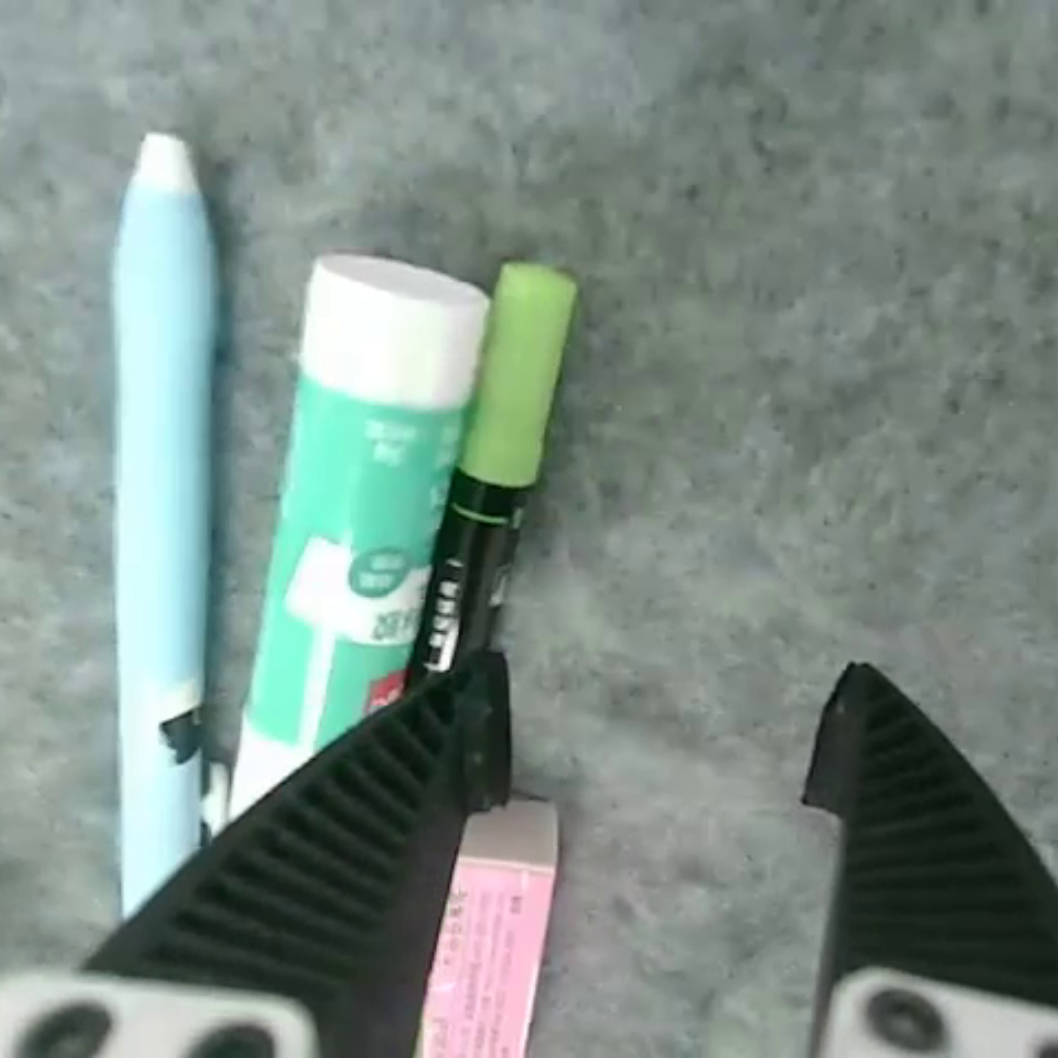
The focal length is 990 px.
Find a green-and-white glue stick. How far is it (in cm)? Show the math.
Position in the image: (353, 508)
Edge pixels: (276, 530), (431, 554)
Apparent span = sqrt((431 - 276)**2 + (554 - 530)**2) = 157 px
True span ~ 1.8 cm
Depth = focal length * true span / apparent span = 990 * 1.8 / 157 = 11.4 cm
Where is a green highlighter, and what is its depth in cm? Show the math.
Position in the image: (501, 439)
Edge pixels: (450, 666), (543, 265)
Apparent span = sqrt((543 - 450)**2 + (666 - 265)**2) = 412 px
True span ~ 5.3 cm
Depth = focal length * true span / apparent span = 990 * 5.3 / 412 = 12.7 cm
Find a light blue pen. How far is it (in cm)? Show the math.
Position in the image: (162, 486)
Edge pixels: (115, 524), (210, 524)
Apparent span = 210 - 115 = 95 px
True span ~ 1.1 cm
Depth = focal length * true span / apparent span = 990 * 1.1 / 95 = 11.5 cm
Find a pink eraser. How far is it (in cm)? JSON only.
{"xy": [486, 929], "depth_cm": 13.8}
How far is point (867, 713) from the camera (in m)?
0.114
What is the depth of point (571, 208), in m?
0.115
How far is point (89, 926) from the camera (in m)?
0.157
